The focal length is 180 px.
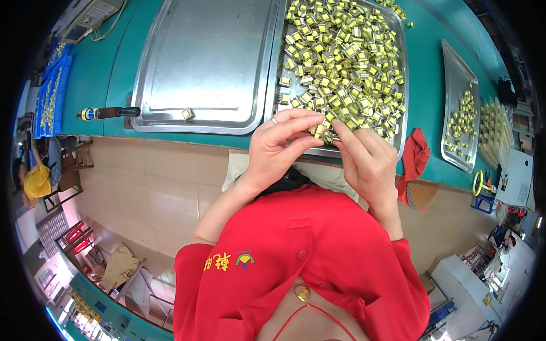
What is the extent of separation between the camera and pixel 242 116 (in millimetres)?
300

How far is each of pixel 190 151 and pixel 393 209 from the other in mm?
1069

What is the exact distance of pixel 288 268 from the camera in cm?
17.3

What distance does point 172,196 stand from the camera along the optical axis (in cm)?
111.3

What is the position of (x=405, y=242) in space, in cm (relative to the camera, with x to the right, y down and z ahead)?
(27.1, 14.8, 26.1)

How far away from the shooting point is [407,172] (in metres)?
0.319

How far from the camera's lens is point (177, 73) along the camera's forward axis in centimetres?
27.3

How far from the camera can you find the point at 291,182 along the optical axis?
1.244 ft

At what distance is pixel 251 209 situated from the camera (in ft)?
0.806

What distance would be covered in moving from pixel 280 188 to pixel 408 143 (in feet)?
1.017

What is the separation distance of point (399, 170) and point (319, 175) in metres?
0.212

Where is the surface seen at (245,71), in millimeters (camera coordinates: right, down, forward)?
(-50, -181, 280)

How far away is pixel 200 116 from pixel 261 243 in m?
0.254

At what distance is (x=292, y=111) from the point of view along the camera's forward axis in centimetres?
21.6

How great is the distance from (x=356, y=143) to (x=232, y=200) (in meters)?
0.198

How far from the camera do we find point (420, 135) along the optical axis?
29.3cm

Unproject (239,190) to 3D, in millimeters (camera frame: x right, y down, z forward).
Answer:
(-50, 31, 259)
